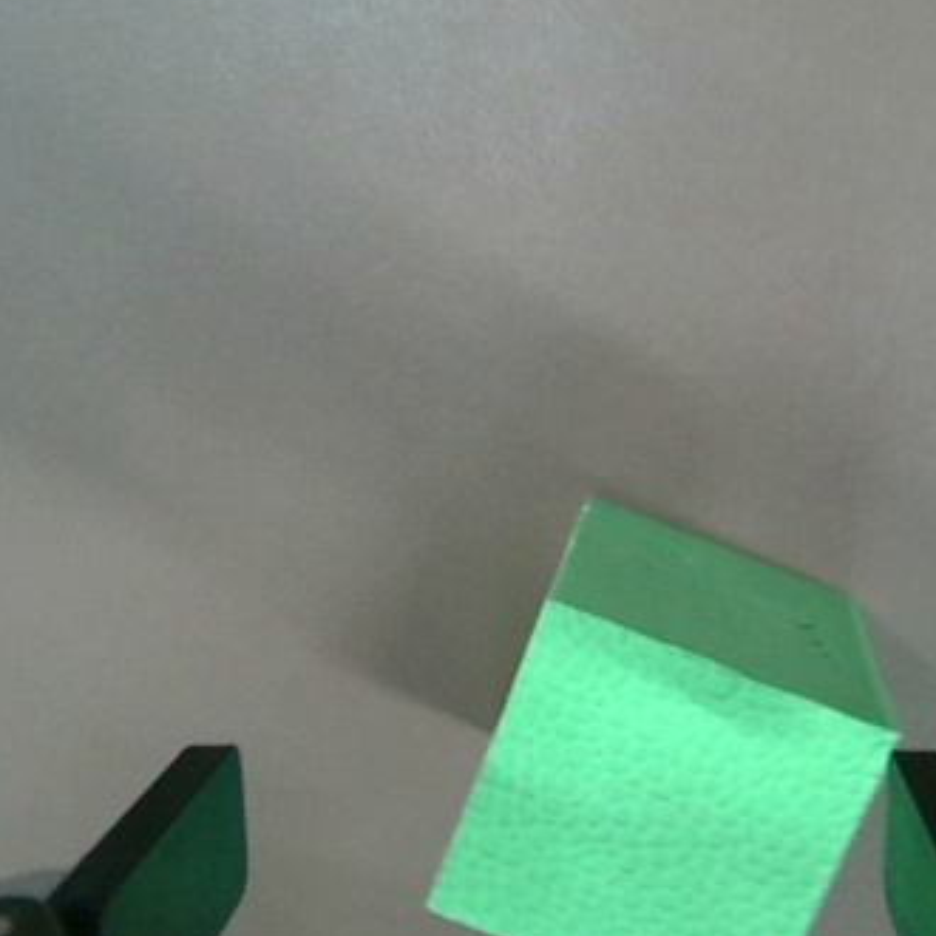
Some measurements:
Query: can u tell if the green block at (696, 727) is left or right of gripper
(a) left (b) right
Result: (b)
